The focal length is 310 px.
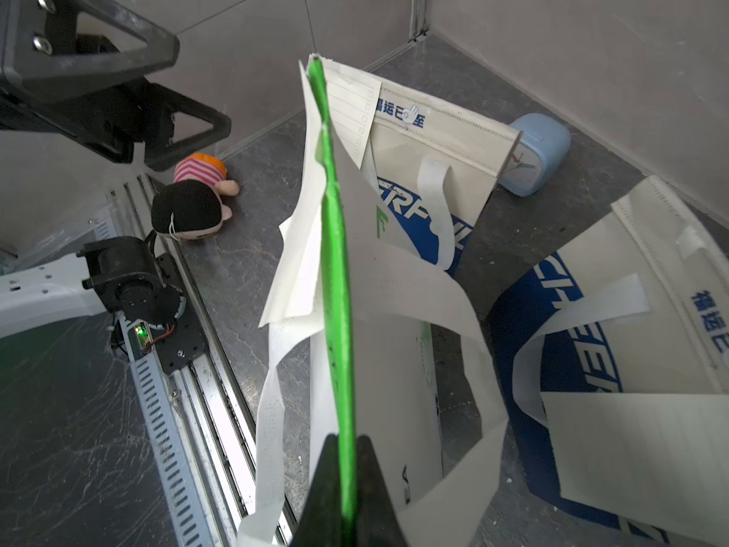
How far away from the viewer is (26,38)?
5.80 inches

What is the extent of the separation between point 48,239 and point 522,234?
86.5 cm

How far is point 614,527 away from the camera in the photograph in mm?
219

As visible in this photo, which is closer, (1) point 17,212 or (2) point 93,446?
(2) point 93,446

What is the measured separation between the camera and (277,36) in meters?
0.600

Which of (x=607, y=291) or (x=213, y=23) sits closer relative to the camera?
(x=607, y=291)

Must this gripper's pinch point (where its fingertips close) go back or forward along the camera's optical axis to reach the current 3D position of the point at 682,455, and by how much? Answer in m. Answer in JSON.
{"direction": "forward", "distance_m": 0.081}

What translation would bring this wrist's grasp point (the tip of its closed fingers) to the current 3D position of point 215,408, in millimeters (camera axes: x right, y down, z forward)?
(-205, 124, 323)

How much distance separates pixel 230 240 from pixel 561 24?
0.660m

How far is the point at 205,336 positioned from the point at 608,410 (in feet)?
1.573

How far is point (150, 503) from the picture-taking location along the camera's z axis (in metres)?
0.377

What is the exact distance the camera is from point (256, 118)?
2.261 feet

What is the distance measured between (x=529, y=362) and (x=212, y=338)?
0.425 metres

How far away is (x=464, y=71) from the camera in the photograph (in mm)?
657

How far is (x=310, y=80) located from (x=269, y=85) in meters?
0.682

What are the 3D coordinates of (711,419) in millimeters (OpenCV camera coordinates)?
(183, 72, 169)

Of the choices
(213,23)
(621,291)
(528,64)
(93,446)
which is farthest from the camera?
(528,64)

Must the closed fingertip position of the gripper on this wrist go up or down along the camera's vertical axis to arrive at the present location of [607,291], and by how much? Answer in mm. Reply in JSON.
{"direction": "up", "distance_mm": 39}

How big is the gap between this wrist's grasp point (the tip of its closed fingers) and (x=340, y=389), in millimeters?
39

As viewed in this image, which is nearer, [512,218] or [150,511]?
[150,511]

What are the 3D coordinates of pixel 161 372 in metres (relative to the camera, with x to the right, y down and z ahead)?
(-0.301, 0.137, 0.441)

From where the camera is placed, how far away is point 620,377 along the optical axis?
0.225m

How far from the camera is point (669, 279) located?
0.194 m

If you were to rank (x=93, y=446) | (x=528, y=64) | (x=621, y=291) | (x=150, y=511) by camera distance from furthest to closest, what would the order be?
1. (x=528, y=64)
2. (x=93, y=446)
3. (x=150, y=511)
4. (x=621, y=291)

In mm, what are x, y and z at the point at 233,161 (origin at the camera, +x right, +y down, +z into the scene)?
(-268, -212, 610)

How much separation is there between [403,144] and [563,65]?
0.497m

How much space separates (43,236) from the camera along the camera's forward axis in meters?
0.572
